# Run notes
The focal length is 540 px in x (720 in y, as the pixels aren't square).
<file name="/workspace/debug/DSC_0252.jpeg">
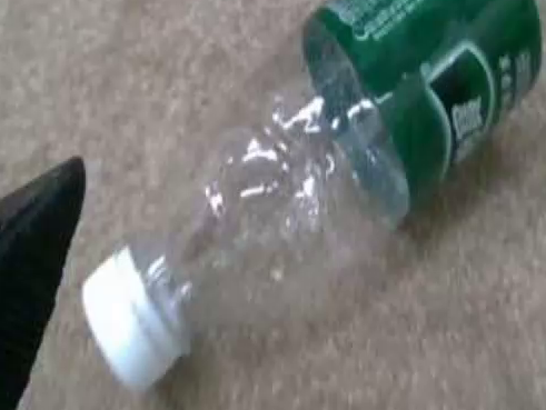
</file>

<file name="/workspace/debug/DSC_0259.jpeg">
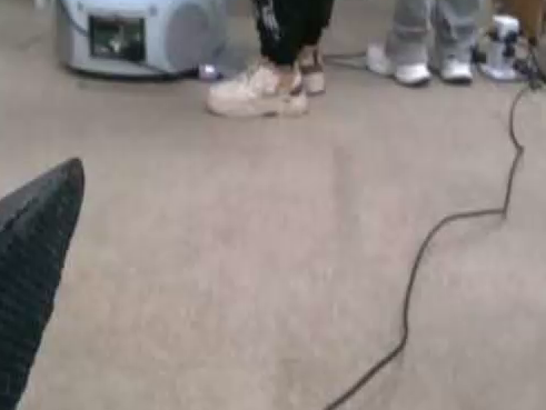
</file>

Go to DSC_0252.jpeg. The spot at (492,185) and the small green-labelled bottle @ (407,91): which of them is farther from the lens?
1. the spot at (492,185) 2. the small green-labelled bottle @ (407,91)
1. the spot at (492,185)
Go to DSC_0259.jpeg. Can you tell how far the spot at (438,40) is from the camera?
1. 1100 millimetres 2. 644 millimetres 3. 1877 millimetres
3. 1877 millimetres
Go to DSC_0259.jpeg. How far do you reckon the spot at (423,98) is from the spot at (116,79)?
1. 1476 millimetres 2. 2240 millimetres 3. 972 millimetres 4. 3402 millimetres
3. 972 millimetres
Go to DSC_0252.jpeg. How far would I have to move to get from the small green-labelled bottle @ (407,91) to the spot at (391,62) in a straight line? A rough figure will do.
9 millimetres.
